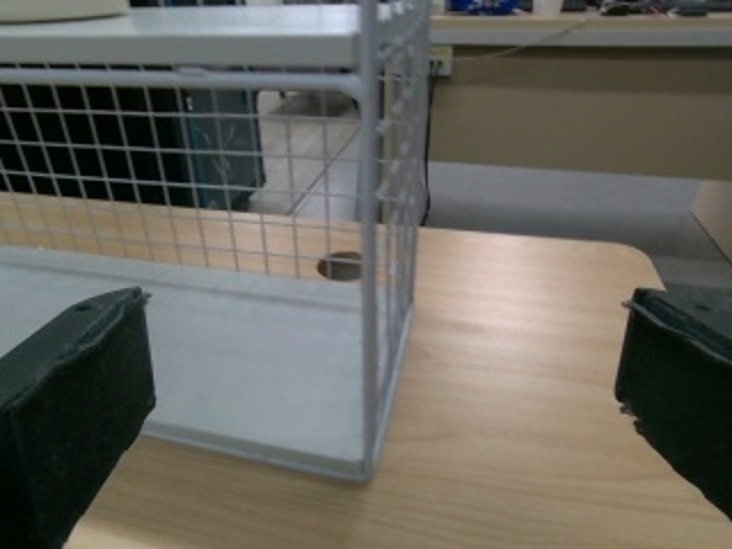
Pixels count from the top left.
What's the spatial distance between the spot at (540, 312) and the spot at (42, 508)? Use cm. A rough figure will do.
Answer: Estimated: 35 cm.
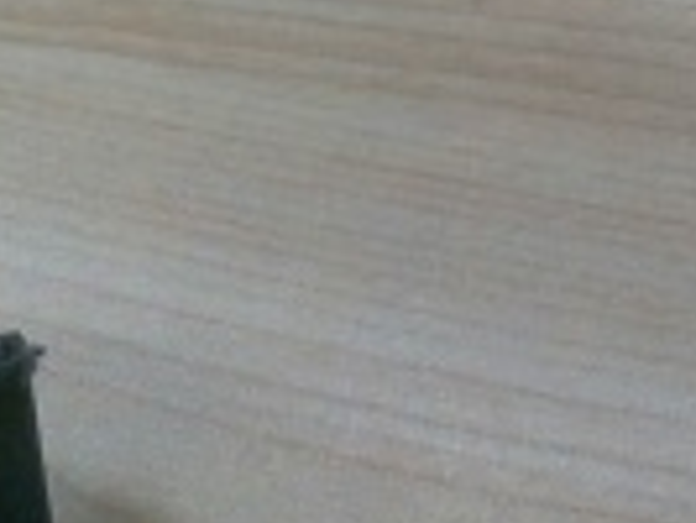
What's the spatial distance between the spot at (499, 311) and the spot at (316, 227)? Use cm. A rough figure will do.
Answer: Estimated: 2 cm.
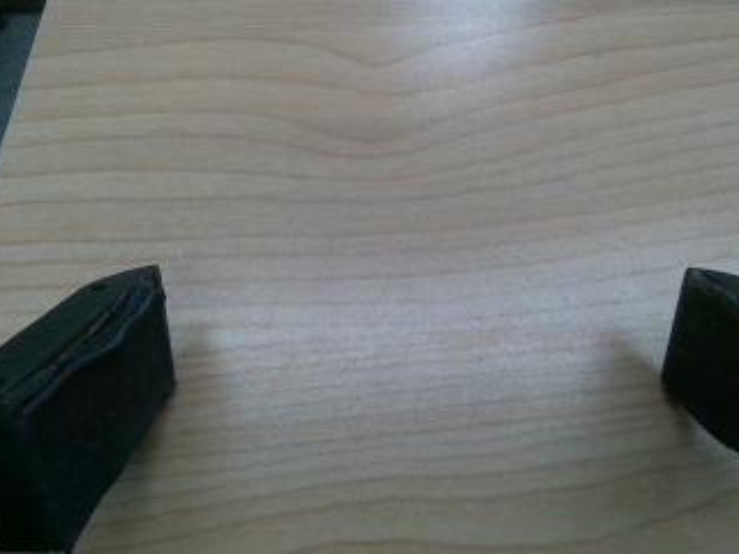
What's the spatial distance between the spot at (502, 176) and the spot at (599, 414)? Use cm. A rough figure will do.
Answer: Estimated: 7 cm.
